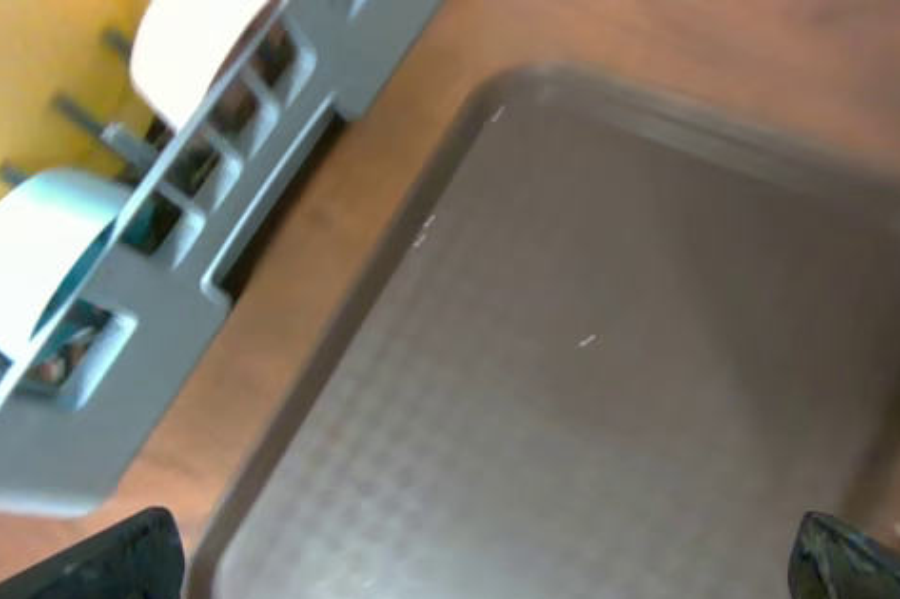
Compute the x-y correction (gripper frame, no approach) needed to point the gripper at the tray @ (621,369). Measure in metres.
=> right: 0.077 and down: 0.084
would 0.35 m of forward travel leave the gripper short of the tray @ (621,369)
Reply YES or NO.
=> NO
